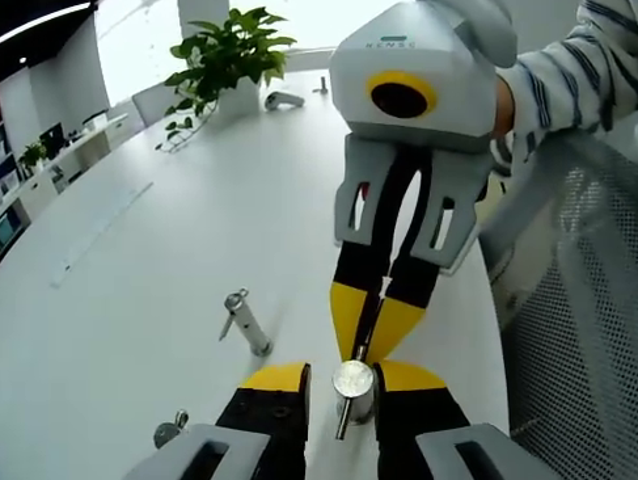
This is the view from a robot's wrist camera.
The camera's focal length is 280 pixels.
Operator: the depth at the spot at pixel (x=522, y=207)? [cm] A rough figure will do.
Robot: It's about 22 cm away.
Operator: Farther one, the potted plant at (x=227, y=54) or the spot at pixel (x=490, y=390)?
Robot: The potted plant at (x=227, y=54) lies farther out.
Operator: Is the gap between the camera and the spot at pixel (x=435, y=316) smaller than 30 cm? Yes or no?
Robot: yes
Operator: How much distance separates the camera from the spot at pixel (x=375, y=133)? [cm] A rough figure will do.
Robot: Depth: 13 cm.
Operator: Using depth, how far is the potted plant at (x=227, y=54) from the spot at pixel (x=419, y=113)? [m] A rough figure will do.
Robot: Roughly 0.78 m in a straight line.
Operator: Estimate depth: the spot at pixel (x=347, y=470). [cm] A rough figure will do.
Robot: The depth is 13 cm.
